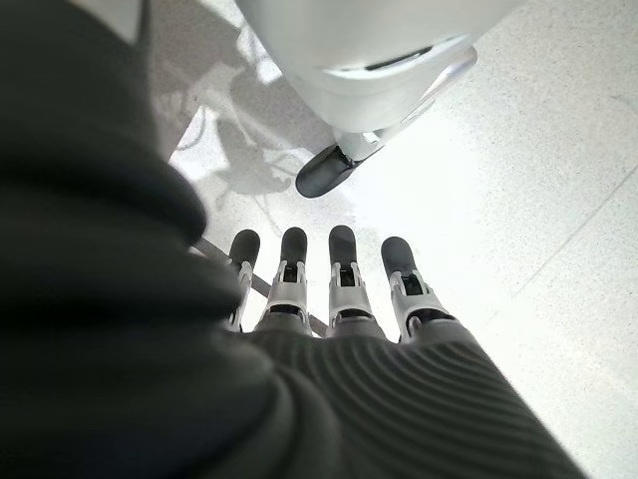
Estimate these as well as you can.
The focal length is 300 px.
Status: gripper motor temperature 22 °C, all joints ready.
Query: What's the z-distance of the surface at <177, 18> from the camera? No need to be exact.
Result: 52 cm.
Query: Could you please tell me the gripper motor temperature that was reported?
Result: The gripper motor temperature was reported as 22 °C.
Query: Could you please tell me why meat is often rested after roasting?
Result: Resting meat after roasting helps it keep more of its juices when it is carved.
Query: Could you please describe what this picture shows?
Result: A robotic hand with silver fingers and dark rounded tips is seen close up above a pale, brightly lit floor, with blurry dark ridged material on the left.
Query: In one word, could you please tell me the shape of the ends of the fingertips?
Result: Rounded
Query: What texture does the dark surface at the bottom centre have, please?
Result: Fine parallel ridges
